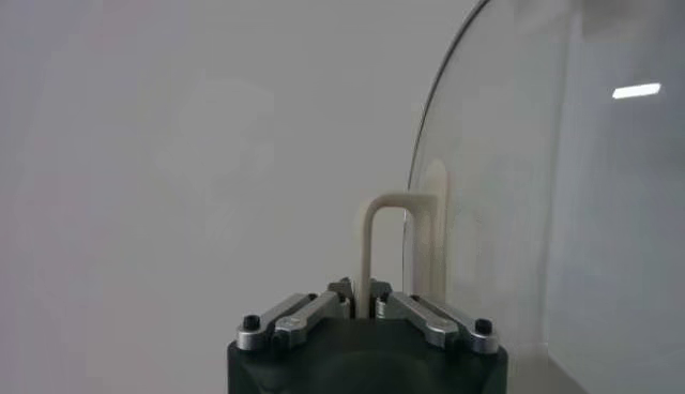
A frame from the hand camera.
1. Find the depth of the spot at pixel (345, 43). I need it in inches. Roughly is fine. Digits only.
22
2. What's the range from the camera to the spot at pixel (69, 30) in inches? Roughly is fine. Digits only.
24
3. From where this photo was taken, how far away is the spot at pixel (137, 206) in inches? Roughly is fine. Digits only.
24
4. Tell me if the spot at pixel (313, 89) is nearer to the camera than 12 in. (Y/N)
N.
